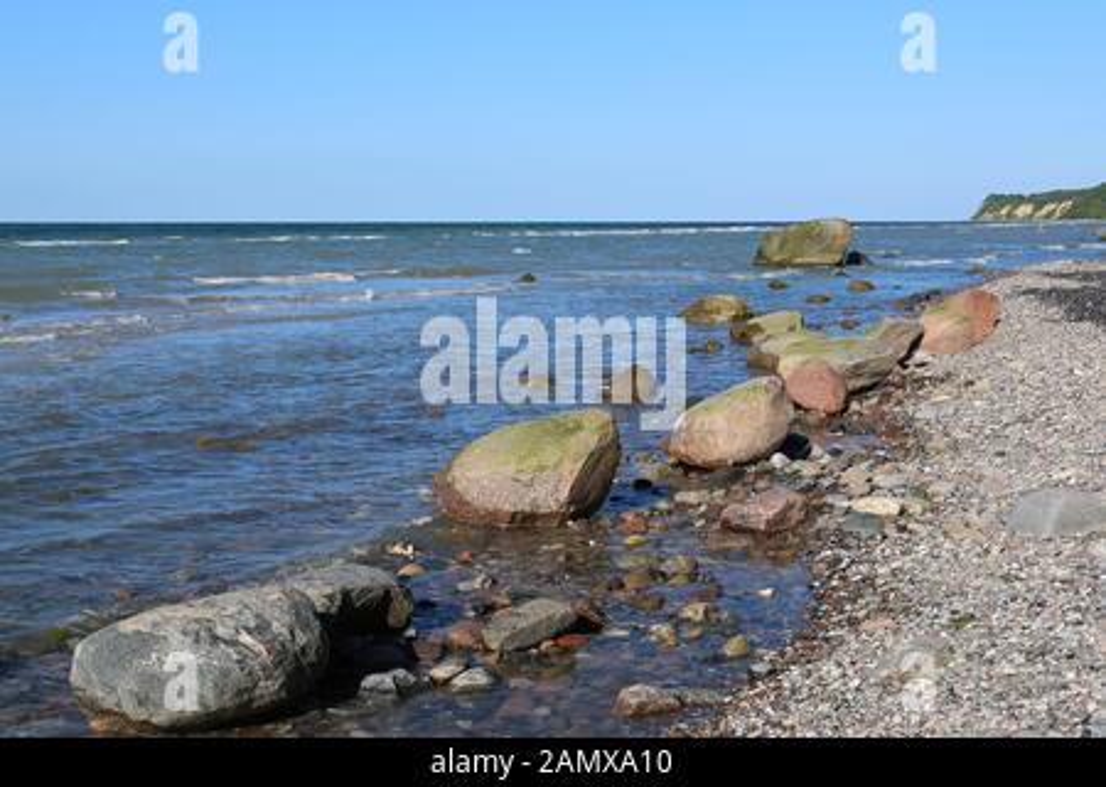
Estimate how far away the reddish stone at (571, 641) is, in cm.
877.3
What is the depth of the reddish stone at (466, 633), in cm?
883.6
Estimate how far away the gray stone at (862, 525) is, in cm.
1127.3
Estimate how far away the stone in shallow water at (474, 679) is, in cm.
804.7
